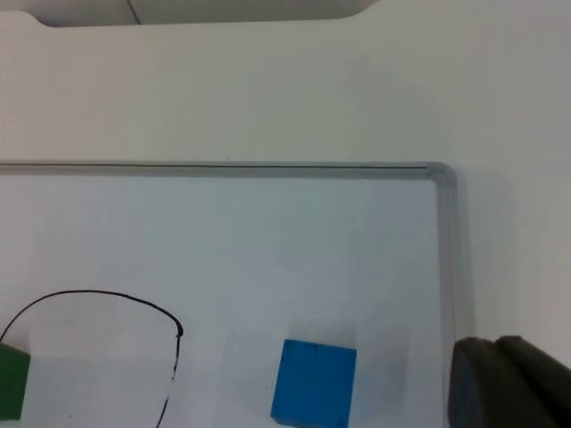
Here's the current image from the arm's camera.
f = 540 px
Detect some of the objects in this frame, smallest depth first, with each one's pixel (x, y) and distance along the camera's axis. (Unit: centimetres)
blue cube: [314, 385]; 35.0 cm
whiteboard: [247, 265]; 45.3 cm

